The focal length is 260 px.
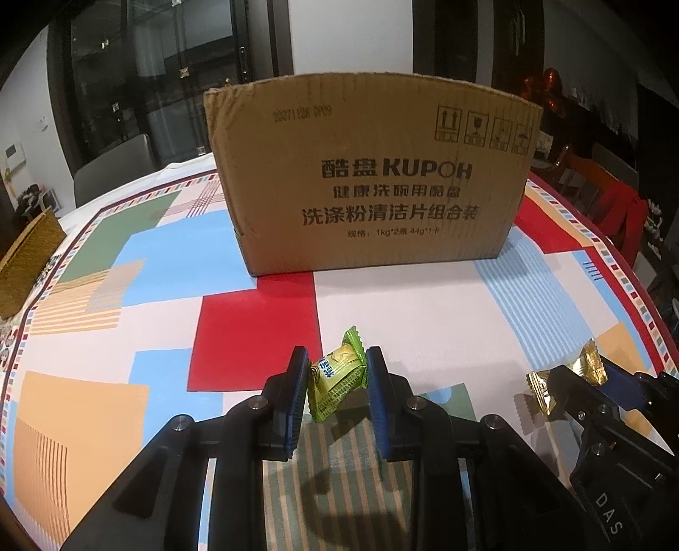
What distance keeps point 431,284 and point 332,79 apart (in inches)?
6.47

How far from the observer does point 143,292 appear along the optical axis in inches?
8.27

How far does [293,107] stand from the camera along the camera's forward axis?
0.383 feet

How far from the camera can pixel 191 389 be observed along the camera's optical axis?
0.147 m

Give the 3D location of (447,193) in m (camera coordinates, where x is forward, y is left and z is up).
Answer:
(0.163, -0.077, 0.067)

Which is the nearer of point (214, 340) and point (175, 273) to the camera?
point (214, 340)

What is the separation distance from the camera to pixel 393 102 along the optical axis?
11.7 cm

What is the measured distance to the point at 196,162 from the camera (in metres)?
0.492

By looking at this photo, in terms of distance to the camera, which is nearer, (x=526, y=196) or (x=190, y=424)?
(x=190, y=424)

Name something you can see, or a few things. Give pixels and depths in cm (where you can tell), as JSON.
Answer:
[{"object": "woven basket", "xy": [26, 263]}, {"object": "cardboard box", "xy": [374, 178], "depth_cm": 15.4}, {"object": "green wrapped candy", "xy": [338, 375], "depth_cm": 10.8}]

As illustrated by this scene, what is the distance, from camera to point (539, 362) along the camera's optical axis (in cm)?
14.5

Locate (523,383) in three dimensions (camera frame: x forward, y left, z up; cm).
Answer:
(13.7, -12.8, -6.5)

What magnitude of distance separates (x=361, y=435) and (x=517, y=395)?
10.7cm

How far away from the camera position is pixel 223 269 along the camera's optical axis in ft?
0.733

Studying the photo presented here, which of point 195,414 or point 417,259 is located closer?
point 195,414

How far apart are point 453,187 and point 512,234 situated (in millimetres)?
150

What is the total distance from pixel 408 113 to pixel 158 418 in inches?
9.77

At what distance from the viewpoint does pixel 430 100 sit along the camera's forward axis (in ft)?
0.376
